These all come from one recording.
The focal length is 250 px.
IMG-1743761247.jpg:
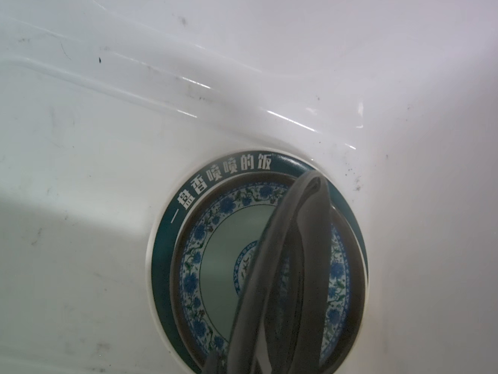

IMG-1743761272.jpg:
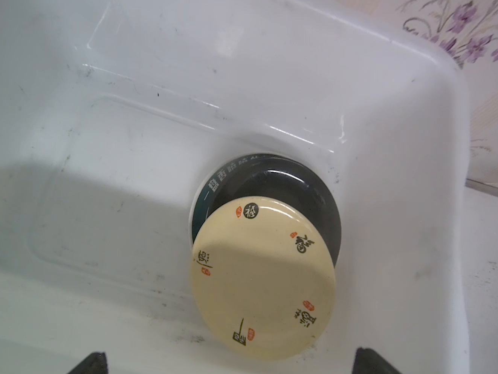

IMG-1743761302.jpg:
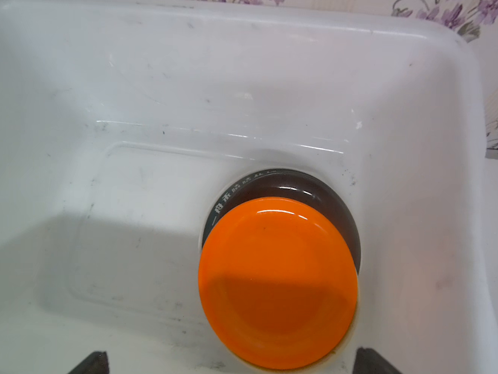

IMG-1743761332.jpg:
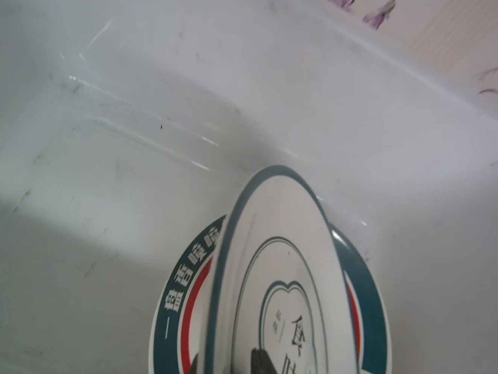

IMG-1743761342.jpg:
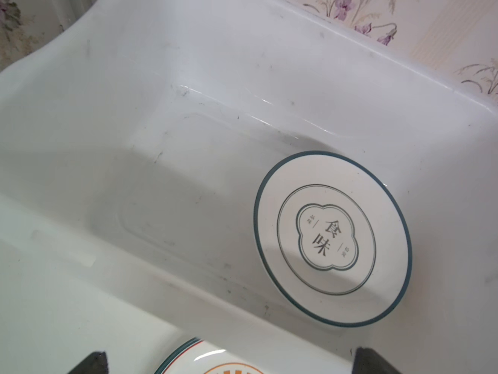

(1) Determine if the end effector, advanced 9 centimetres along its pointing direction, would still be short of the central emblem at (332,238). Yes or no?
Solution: Yes.
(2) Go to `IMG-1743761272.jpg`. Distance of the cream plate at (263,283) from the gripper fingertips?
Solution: 14.6 centimetres.
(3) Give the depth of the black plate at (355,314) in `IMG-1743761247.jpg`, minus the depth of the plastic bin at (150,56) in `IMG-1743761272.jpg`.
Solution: -8.4 centimetres.
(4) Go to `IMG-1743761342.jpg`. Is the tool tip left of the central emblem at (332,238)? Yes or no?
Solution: Yes.
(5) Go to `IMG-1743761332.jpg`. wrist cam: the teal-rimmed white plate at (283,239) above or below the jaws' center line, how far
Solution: Up: 1.6 centimetres.
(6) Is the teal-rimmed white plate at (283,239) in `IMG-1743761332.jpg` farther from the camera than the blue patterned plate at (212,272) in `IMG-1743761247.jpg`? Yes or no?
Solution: No.
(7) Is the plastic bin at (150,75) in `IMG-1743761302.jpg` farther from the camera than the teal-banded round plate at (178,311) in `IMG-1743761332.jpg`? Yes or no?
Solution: Yes.
